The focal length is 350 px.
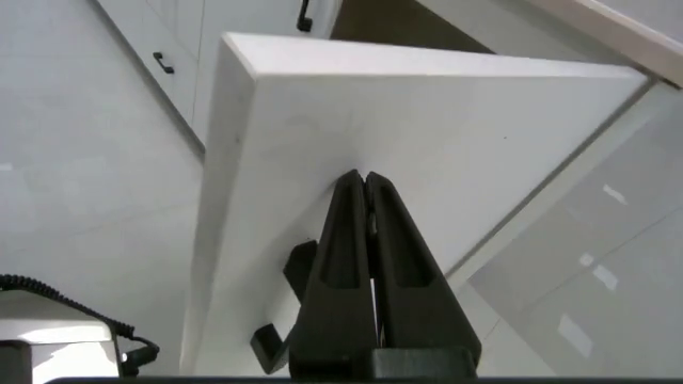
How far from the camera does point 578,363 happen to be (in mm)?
918

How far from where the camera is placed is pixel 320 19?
1.872 ft

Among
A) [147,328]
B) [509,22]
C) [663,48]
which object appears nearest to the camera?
[663,48]

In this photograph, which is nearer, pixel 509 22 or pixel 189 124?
pixel 509 22

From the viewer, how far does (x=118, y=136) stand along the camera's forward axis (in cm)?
103.5

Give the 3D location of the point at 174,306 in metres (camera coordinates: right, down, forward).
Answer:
(-0.356, 0.242, 0.742)

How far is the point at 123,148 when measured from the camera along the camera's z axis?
100.4cm

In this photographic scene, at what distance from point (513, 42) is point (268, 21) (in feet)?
1.606

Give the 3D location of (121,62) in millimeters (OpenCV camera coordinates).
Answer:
(-819, -496, 1281)

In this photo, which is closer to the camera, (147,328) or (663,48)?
(663,48)

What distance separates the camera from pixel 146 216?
2.858 feet

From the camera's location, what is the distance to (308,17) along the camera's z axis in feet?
1.942

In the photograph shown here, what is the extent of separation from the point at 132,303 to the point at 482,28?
80.4 cm

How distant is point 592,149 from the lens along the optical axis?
0.336m

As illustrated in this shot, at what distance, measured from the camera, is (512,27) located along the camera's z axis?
1.219 feet

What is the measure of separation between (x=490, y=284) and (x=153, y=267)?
2.981ft

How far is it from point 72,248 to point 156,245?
173 mm

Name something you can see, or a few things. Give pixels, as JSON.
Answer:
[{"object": "black door handle", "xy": [269, 347]}]
